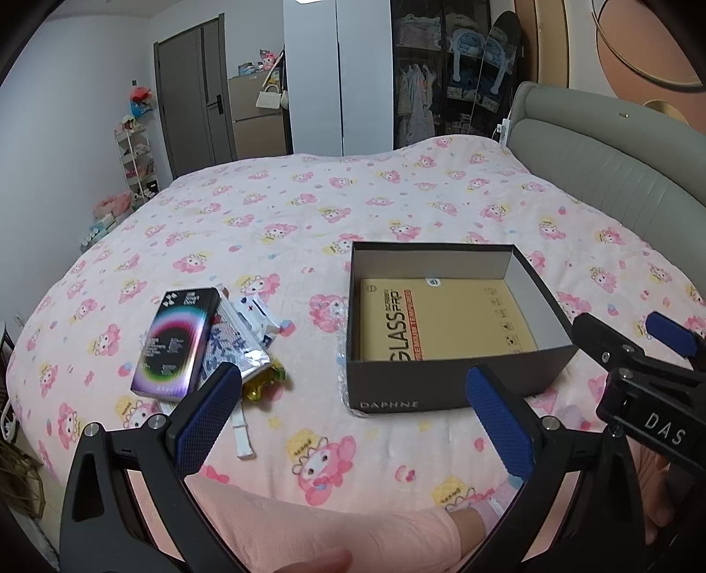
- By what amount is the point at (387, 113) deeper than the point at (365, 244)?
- 1246mm
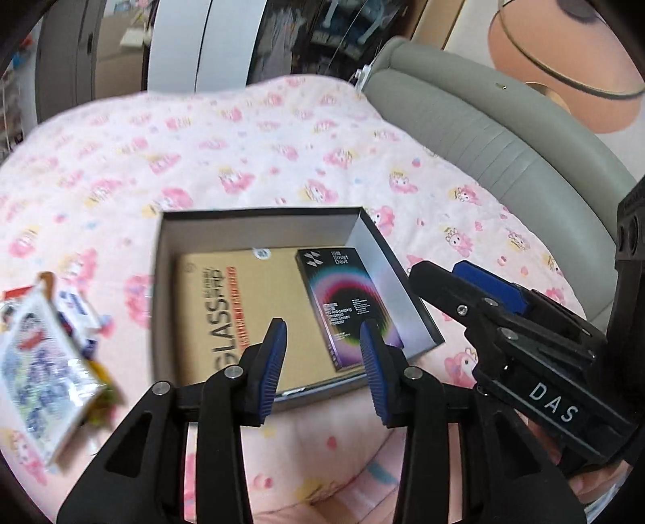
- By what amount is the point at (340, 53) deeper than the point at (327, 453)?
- 1197mm
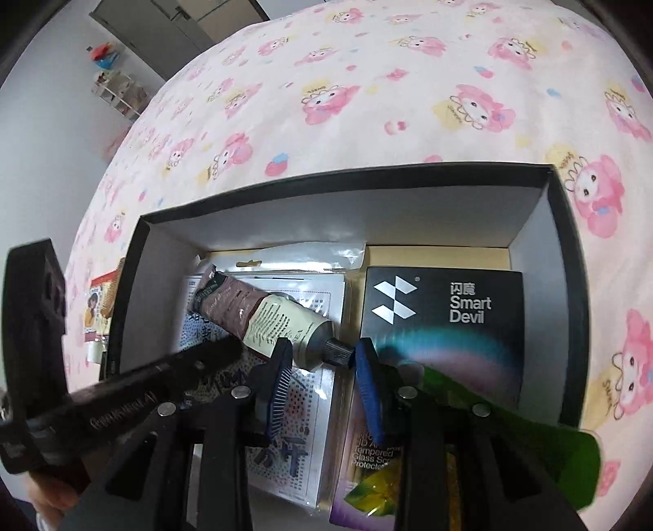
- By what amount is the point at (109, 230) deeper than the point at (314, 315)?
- 297mm
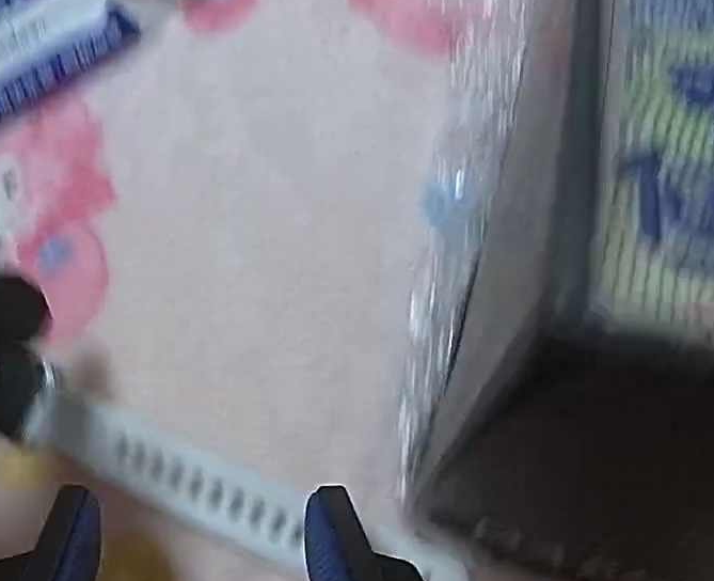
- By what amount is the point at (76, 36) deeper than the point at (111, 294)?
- 28mm
